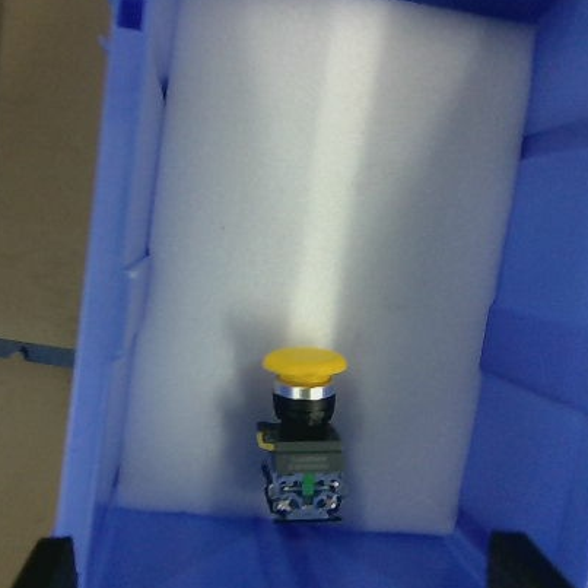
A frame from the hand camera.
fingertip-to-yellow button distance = 6 inches
